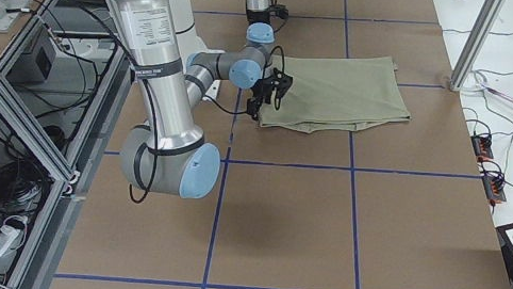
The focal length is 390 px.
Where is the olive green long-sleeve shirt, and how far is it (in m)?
(325, 93), 1.425 m
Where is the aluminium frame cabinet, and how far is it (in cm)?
(23, 137), 180.9 cm
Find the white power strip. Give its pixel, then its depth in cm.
(6, 237), 186.1 cm
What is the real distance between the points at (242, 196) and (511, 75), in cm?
127.8
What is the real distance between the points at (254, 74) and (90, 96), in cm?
179.3
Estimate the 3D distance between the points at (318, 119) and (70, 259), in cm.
86.2
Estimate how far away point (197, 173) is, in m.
0.775
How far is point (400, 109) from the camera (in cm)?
136.6
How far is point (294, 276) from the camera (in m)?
1.034
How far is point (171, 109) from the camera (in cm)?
73.8
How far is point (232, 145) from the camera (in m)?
1.292
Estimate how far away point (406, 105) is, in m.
1.397
